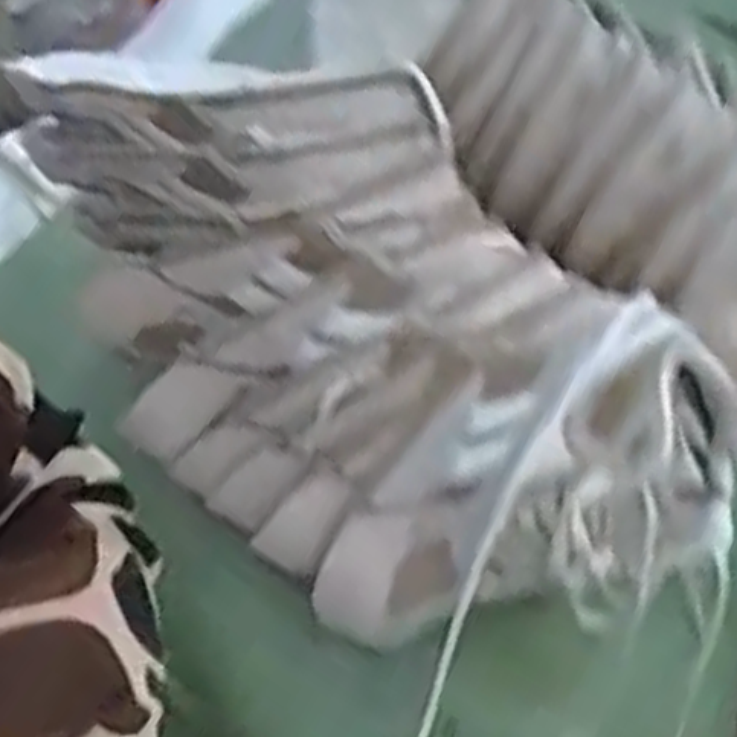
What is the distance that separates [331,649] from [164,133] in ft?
0.916

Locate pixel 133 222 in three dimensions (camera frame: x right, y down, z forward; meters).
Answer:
(-0.128, -0.080, 0.671)

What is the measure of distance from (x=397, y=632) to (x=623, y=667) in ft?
0.417

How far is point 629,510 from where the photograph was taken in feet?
1.849

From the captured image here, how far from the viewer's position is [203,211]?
2.107ft

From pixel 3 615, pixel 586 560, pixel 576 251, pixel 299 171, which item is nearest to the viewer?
pixel 3 615

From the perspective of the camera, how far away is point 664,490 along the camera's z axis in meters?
0.576

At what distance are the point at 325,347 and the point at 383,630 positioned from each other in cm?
14.6

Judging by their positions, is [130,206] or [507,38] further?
[507,38]

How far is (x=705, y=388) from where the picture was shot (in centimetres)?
59.0

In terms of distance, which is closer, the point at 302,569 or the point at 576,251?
the point at 302,569

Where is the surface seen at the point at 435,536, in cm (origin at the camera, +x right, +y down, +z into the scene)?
(3.2, 8.1, 58.7)

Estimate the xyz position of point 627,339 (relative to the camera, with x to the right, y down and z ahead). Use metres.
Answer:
(0.127, -0.014, 0.588)

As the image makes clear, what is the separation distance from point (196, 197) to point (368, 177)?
91 millimetres

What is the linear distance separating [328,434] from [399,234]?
106 millimetres

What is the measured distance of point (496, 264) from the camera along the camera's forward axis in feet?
1.978

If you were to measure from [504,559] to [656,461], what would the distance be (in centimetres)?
9.3

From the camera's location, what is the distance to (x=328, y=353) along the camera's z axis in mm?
613

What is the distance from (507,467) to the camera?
580mm

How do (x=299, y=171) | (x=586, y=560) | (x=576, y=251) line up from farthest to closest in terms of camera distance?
(x=576, y=251) → (x=299, y=171) → (x=586, y=560)

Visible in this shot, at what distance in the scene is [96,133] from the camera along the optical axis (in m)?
0.667

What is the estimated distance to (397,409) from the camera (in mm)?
601

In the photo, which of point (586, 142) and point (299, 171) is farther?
point (586, 142)
